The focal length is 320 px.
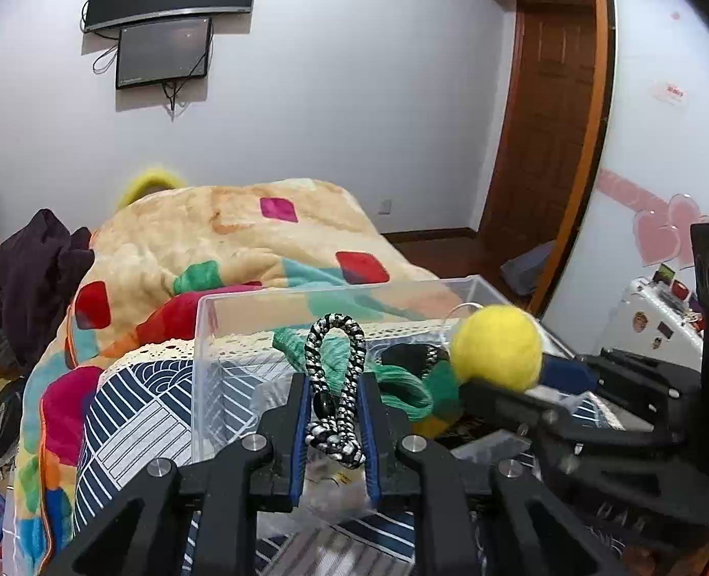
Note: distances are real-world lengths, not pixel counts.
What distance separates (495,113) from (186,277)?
224.8 centimetres

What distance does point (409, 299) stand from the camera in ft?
0.94

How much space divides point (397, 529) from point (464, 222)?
239.7cm

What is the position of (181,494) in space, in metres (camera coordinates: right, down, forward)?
(-0.042, 0.051, 0.057)

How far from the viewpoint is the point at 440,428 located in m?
0.19

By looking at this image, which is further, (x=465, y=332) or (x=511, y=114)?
(x=511, y=114)

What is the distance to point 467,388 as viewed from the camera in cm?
13.2

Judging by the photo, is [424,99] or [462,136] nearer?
[424,99]

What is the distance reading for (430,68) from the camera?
1.47 m

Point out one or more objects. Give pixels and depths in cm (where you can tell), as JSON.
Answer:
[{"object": "clear plastic box", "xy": [233, 301]}, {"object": "bed", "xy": [233, 239], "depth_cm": 57.3}, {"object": "wooden door", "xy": [546, 126], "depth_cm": 152.7}]

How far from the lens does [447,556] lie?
40 millimetres

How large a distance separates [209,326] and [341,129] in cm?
150.7

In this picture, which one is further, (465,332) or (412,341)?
(412,341)

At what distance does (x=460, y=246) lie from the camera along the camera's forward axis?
2.18 m

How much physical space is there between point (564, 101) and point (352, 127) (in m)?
1.34

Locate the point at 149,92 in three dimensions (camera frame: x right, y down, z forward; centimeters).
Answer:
(-82.8, -83.1, 90.9)

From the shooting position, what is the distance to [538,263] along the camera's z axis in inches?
59.48

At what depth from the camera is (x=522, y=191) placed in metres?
1.84
